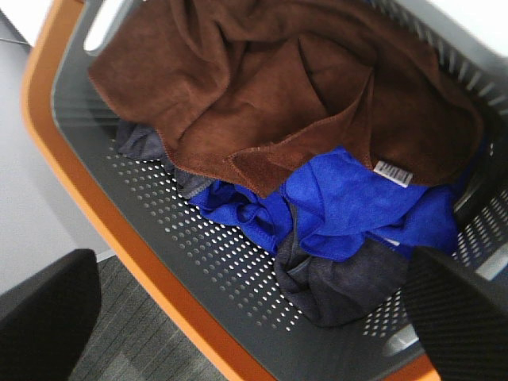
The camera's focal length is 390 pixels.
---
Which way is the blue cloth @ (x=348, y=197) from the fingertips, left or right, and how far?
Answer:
Right by 8.9 cm.
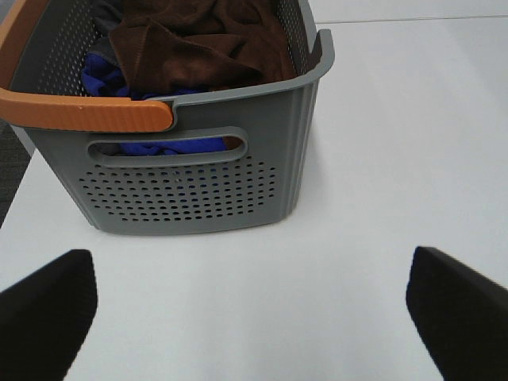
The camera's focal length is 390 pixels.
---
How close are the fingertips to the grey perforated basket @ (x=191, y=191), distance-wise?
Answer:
Around 23.3 cm.
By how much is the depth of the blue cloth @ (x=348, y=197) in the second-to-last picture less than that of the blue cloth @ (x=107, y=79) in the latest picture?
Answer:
13.0 cm.
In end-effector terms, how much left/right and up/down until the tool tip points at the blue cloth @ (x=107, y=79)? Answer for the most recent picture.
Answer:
Left by 17.1 cm, up by 0.9 cm.
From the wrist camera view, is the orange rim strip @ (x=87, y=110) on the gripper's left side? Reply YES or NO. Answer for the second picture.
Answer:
YES.
